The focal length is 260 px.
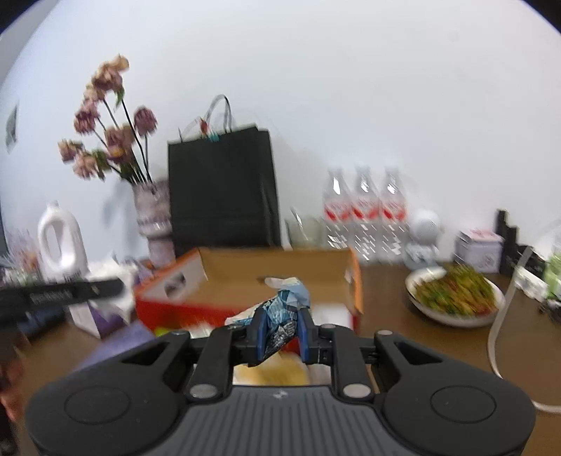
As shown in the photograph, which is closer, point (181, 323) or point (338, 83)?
point (181, 323)

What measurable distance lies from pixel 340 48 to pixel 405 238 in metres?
0.487

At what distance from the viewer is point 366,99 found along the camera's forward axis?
50.5cm

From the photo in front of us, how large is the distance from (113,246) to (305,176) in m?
0.783

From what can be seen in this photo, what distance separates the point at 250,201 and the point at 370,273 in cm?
29.8

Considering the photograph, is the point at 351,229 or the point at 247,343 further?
the point at 351,229

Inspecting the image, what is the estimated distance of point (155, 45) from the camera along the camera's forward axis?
1.878ft

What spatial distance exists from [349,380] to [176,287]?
0.462 metres

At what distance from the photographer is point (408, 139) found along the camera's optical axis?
509mm

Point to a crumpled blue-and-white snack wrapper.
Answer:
(281,316)

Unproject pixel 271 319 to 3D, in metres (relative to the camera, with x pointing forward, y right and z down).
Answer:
(0.124, -0.005, 0.032)

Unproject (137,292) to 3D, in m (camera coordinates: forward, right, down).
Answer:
(0.369, -0.229, 0.063)

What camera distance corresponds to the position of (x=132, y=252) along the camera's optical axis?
851 millimetres

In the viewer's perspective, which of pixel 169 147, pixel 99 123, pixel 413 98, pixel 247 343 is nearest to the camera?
pixel 247 343

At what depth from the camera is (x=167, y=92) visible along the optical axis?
62.2 cm

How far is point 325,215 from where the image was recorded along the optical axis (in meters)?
0.570

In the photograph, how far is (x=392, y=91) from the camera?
479 millimetres

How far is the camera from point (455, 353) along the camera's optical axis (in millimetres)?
269
